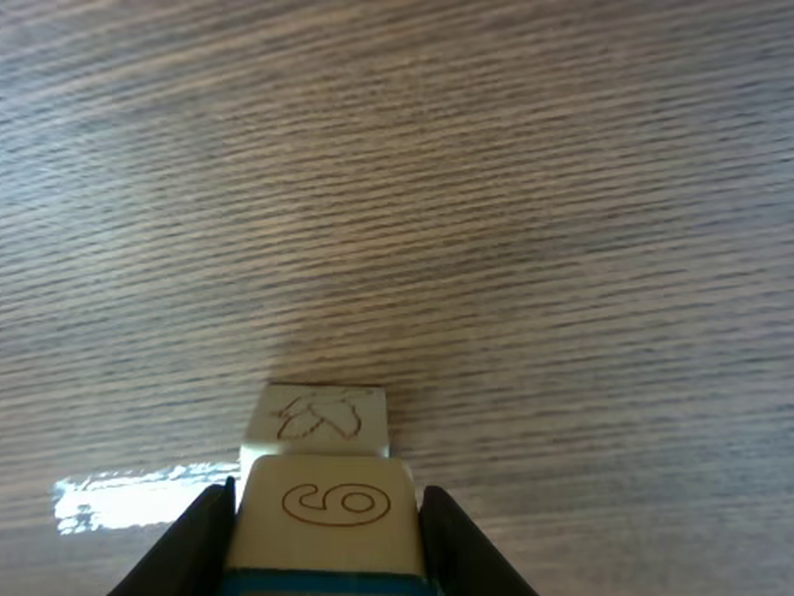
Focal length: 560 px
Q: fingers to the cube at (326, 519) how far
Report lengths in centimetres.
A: 0.6 centimetres
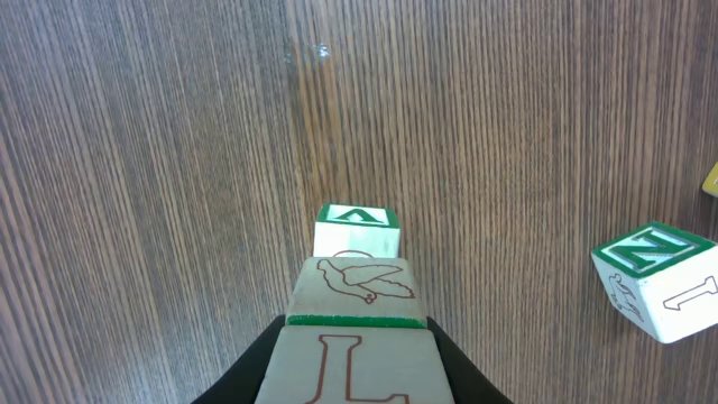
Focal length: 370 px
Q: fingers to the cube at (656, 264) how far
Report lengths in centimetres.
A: 11.8 centimetres
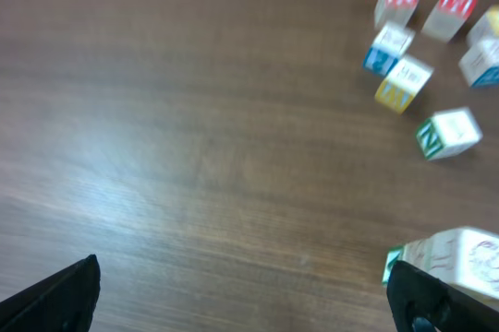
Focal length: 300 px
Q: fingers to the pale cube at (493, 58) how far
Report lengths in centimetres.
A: 31.8 centimetres
